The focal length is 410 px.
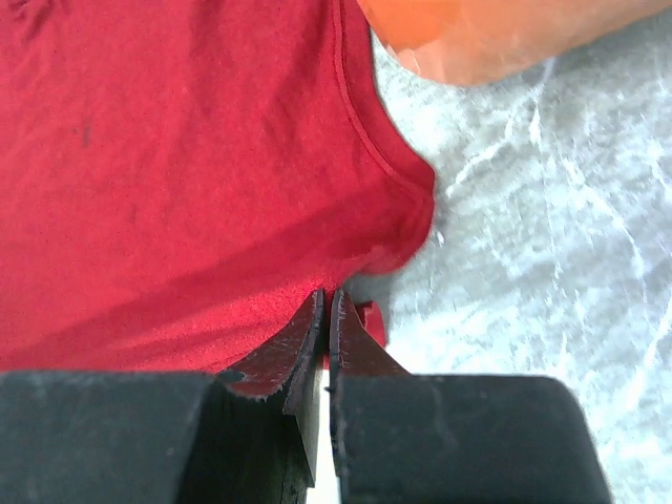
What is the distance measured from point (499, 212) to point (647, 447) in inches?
6.77

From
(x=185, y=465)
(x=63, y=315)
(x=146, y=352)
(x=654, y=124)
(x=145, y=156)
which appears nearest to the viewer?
(x=185, y=465)

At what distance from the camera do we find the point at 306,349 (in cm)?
9.3

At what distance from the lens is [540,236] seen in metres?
0.265

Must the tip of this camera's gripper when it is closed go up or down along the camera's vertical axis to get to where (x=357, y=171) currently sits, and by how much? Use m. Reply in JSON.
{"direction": "up", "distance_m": 0.074}

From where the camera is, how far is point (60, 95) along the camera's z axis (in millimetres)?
361

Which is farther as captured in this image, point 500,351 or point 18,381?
point 500,351

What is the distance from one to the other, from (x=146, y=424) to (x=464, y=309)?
0.267m

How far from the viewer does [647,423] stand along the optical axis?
0.253 meters

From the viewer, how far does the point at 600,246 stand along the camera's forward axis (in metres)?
0.256

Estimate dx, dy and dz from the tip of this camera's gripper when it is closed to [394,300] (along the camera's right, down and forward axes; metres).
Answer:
(0.040, 0.017, 0.142)

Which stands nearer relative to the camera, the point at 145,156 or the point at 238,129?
the point at 238,129

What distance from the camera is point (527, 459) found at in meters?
0.030

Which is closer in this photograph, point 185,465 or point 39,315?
point 185,465

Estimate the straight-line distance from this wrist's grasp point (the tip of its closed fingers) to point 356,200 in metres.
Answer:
0.154

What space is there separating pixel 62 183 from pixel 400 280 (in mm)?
311

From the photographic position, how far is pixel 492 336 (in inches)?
10.83

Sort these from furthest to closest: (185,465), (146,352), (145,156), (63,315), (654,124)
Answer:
(63,315) → (145,156) → (146,352) → (654,124) → (185,465)

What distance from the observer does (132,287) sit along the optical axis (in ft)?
1.138

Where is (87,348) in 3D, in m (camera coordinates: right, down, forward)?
(-0.216, 0.083, 0.344)

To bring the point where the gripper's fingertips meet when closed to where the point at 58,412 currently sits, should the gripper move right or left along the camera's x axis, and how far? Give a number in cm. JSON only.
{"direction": "left", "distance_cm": 1.7}

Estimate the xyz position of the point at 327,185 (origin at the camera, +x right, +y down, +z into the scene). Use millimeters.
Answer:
(-13, -46, 298)

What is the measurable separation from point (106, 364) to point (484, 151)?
33.1 centimetres

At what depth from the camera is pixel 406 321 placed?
0.290 metres

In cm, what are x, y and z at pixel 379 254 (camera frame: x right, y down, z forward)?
(2.4, 0.3, 28.2)

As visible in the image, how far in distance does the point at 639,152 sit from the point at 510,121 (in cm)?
7.8

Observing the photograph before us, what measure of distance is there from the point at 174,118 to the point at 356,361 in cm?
31.0
